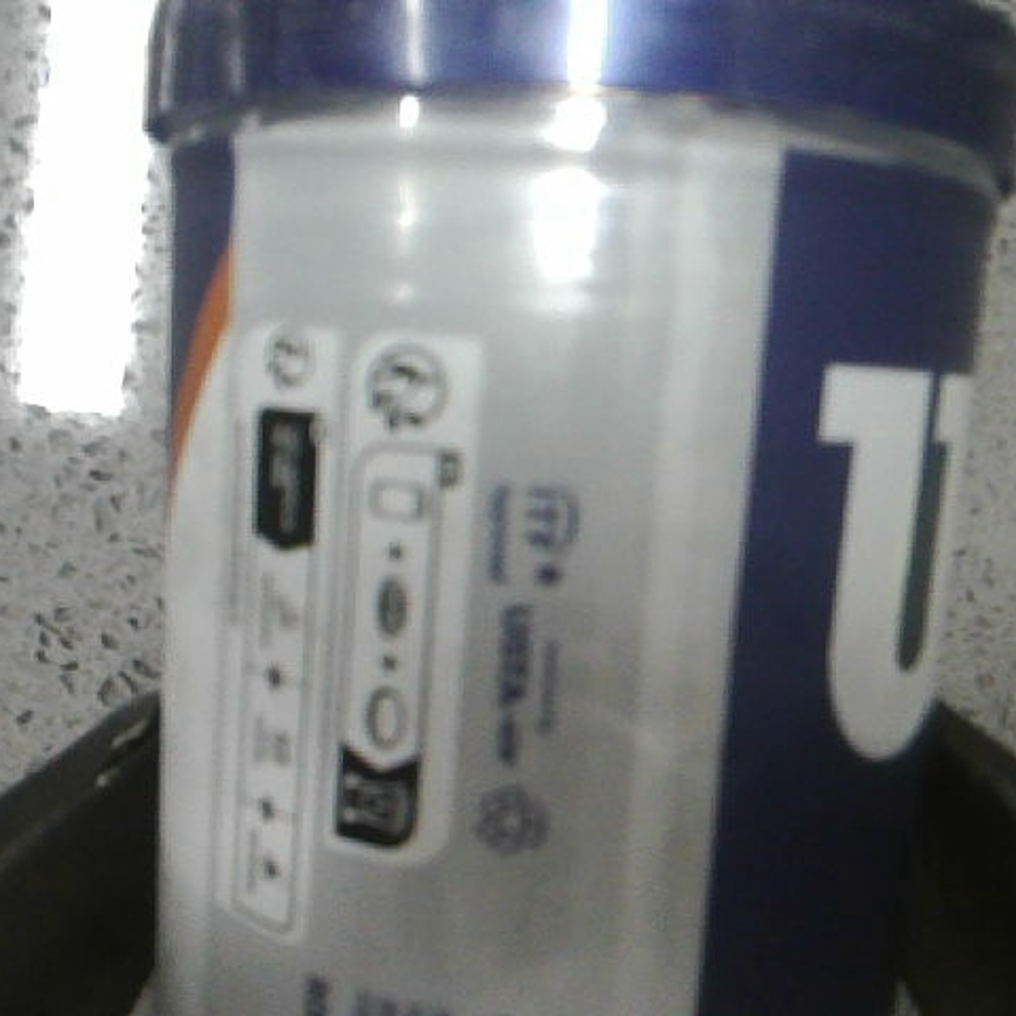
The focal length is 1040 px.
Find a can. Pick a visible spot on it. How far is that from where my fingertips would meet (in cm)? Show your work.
Where the fingertips would meet: pixel (553, 769), depth ≈ 11.7 cm
Can: pixel (572, 305), depth ≈ 6.5 cm
Forward = object depth − fingertip depth = 6.5 − 11.7 = -5.2 cm
Right of the fingertips ≈ 0.0 cm
Down from the fingertips ≈ -4.3 cm
Total distance = √(forward² + right² + down²) = √((-5.2)² + 0.0² + (-4.3)²) = 6.7 cm
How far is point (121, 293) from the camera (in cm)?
12.9
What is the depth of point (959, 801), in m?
0.093
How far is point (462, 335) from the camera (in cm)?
6.6
